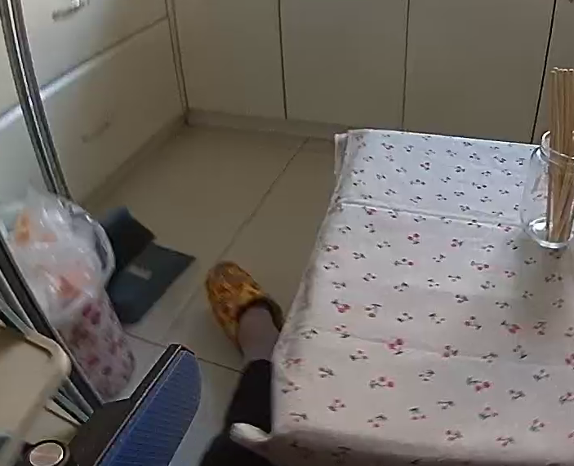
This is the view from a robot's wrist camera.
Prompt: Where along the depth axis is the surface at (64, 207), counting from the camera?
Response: approx. 0.815 meters

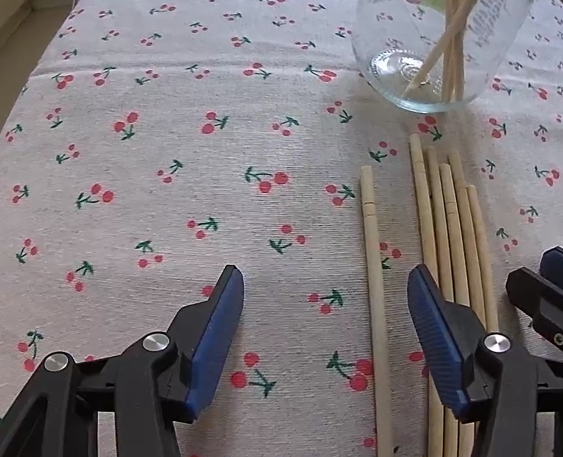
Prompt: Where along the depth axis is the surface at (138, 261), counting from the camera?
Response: approx. 0.138 meters

